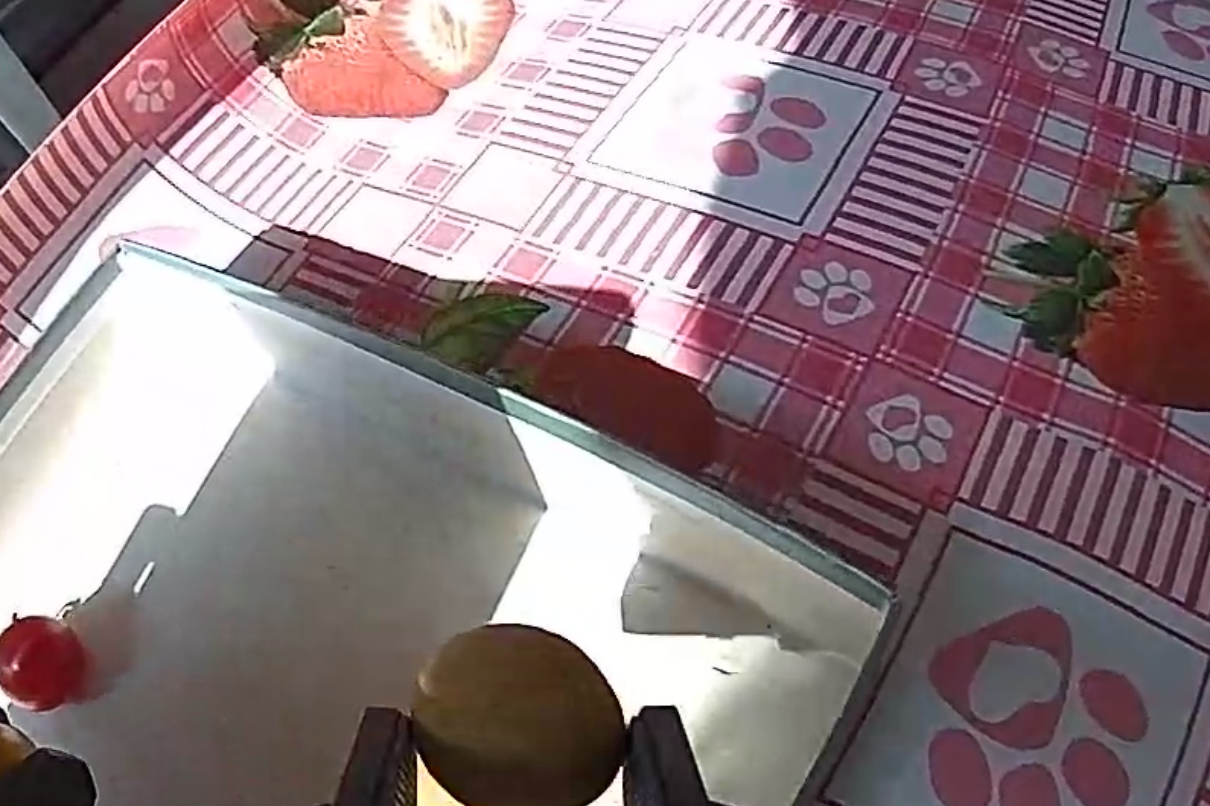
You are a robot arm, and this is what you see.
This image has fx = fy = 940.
> distance camera the brown-and-tan round fruit located at <516, 717>
I need it in m.
0.114 m
> Width of the brown-and-tan round fruit located at <516, 717> please. I need it in m.
0.028 m
